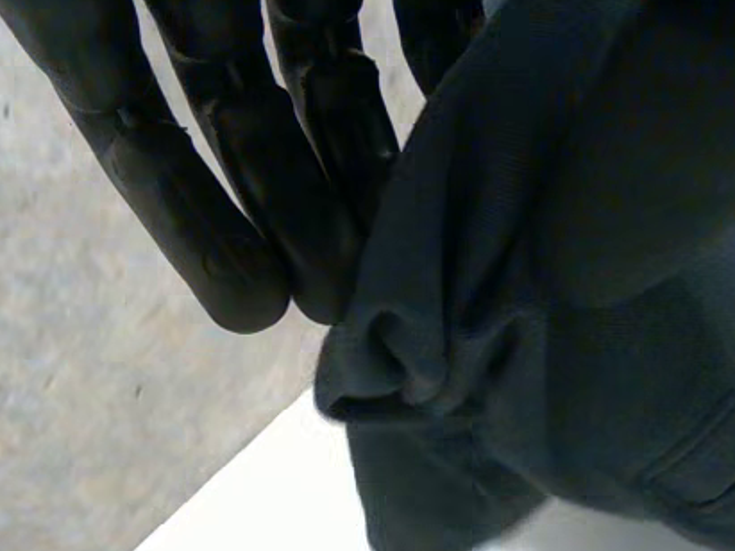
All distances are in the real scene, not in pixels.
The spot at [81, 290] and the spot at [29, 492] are 16.3 centimeters apart.
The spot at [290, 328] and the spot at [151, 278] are 12.5 centimeters apart.
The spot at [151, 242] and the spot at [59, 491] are 21.0 centimeters apart.
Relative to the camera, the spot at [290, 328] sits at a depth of 62.8 centimeters.
